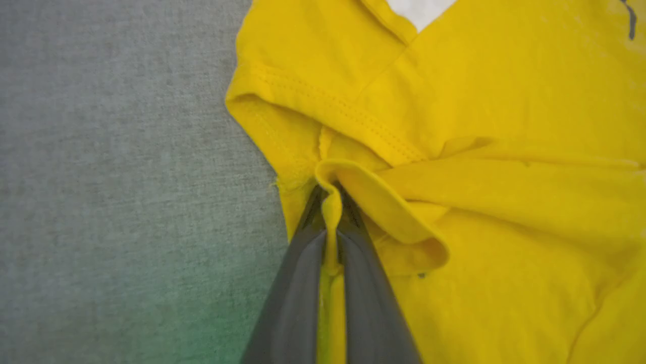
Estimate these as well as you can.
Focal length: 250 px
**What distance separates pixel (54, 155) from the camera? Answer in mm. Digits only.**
83

